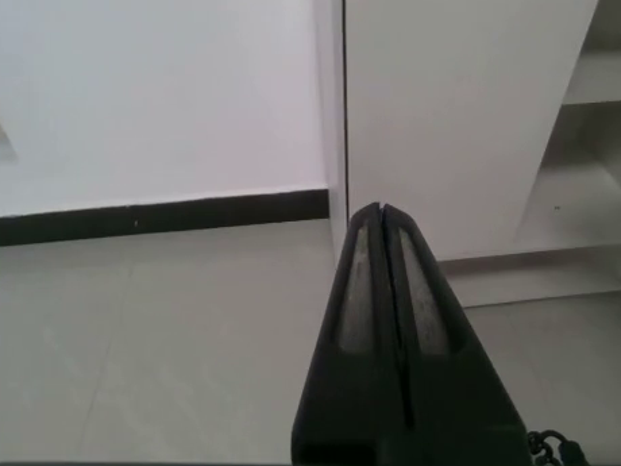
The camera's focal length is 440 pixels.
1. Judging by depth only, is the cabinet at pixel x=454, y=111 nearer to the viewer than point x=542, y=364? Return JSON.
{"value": true}
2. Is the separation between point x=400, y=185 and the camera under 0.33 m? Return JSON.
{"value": false}
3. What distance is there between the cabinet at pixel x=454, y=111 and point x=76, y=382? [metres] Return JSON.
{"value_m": 0.626}
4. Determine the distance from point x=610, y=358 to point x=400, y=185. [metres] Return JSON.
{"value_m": 0.436}
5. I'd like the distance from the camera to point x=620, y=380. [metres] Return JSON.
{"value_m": 0.592}
